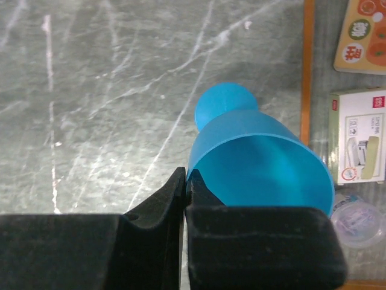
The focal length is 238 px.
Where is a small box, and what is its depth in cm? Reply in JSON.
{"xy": [359, 136], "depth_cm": 27.7}
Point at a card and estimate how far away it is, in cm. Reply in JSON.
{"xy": [365, 27], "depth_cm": 26.7}
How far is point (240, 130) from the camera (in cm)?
13.0
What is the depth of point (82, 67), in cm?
32.2
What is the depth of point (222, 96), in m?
0.266
